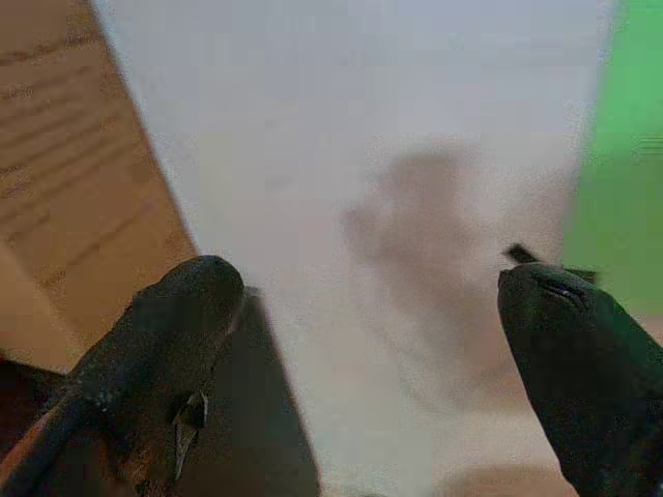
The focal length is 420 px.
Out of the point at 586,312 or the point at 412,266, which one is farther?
the point at 412,266

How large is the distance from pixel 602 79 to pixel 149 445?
304 millimetres

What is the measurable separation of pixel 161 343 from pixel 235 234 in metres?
0.383

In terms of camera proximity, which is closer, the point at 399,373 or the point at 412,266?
the point at 412,266

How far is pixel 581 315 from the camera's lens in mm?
73

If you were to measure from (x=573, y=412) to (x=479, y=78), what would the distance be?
10.20 inches

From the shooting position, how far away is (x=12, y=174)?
29.7 centimetres

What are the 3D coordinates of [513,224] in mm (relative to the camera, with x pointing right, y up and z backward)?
(141, 19, -334)

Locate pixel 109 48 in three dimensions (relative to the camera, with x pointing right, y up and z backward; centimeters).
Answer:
(-19.1, 16.9, -35.5)

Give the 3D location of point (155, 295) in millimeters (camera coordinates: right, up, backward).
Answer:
(-33, -9, -77)

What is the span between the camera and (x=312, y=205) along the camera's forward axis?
1.274ft

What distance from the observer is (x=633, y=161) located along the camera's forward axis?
0.278m

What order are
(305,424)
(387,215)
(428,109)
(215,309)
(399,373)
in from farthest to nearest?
1. (305,424)
2. (399,373)
3. (387,215)
4. (428,109)
5. (215,309)

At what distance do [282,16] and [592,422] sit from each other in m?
0.310

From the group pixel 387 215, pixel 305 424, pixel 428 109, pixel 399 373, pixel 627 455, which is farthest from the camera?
pixel 305 424

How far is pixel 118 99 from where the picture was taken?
372 millimetres

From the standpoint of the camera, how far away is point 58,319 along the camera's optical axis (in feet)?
1.094

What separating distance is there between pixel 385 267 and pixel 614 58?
0.234 metres

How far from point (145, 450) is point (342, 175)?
1.024ft

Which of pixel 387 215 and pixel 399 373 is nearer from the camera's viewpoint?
pixel 387 215

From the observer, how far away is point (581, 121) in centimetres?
27.5

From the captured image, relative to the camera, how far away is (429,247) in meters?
0.374

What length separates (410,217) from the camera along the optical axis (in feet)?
1.189
